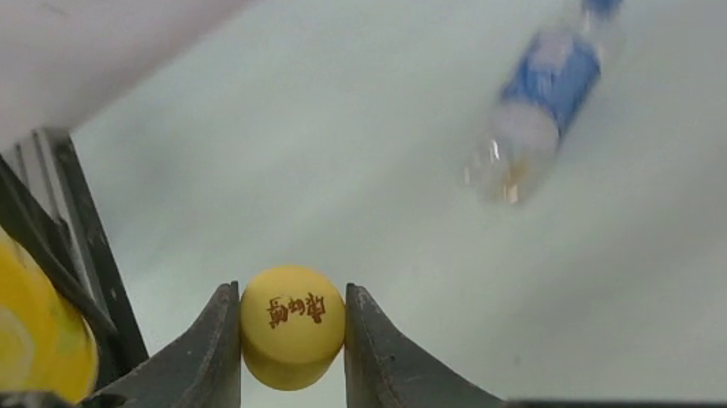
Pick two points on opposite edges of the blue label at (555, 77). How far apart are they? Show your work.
True size ≈ 6.0 cm
Opposite edges: (523, 58), (586, 97)
Size in the image = √((586 - 523)² + (97 - 58)²) = 74 px
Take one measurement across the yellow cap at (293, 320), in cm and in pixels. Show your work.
True size ≈ 2.9 cm
Opposite edges: (293, 267), (293, 390)
Size in the image = 390 - 267 = 123 px
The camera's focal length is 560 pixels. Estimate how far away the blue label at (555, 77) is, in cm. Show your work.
Distance = focal length · true size / size in the image = 560 · 6.0 / 74 = 45.4 cm
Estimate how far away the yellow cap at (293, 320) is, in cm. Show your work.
Distance = focal length · true size / size in the image = 560 · 2.9 / 123 = 13.2 cm
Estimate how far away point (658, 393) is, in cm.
33.7
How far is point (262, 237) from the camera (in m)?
0.522
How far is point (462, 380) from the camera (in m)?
0.084
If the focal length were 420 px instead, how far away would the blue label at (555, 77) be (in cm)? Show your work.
Distance = focal length · true size / size in the image = 420 · 6.0 / 74 = 34.1 cm
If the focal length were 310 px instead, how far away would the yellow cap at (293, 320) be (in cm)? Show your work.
Distance = focal length · true size / size in the image = 310 · 2.9 / 123 = 7.3 cm
